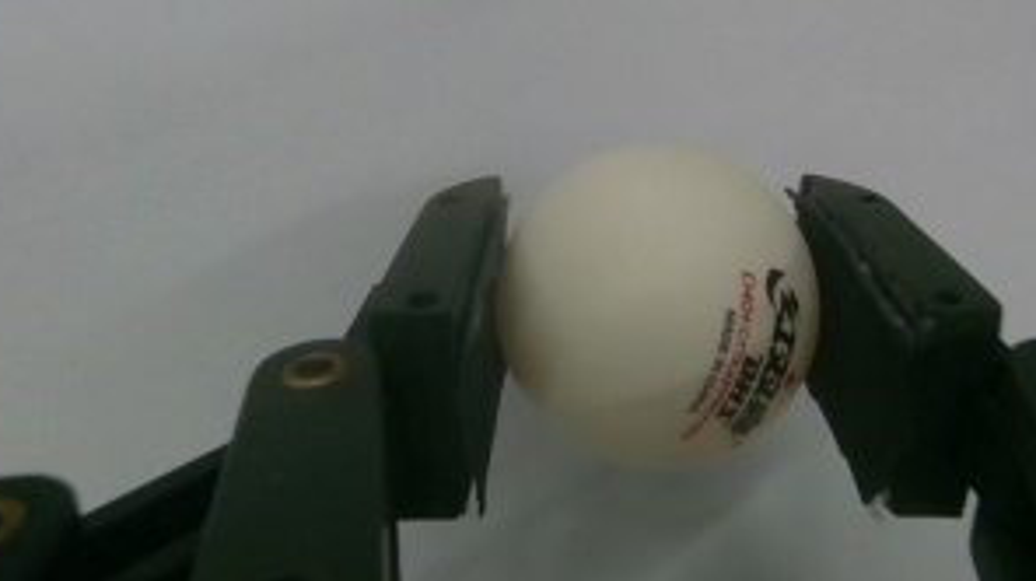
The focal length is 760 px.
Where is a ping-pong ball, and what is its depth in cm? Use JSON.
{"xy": [659, 302], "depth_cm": 7.8}
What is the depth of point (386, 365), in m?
0.072
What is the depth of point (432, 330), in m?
0.071
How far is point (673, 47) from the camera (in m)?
0.163
